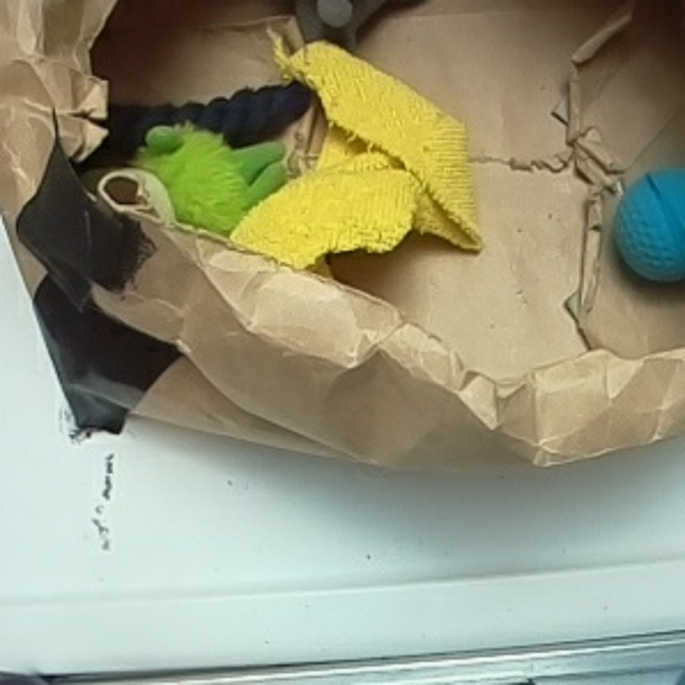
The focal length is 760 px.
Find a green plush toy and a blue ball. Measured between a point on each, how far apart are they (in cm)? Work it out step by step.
Green plush toy: pixel (203, 175), depth ≈ 27.1 cm
Blue ball: pixel (672, 219), depth ≈ 26.1 cm
Offset across the image ≈ 16.6 cm
Depth offset = 27.1 - 26.1 = 1.0 cm
Straight-line distance = sqrt(offset across the image^2 + depth offset^2) = sqrt(16.6^2 + 1.0^2) = 16.6 cm
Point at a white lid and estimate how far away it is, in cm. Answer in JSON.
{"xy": [410, 534], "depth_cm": 28.9}
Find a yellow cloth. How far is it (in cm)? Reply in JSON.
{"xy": [352, 180], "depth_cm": 26.2}
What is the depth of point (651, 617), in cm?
28.5
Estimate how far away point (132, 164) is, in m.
0.270
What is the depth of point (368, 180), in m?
0.262
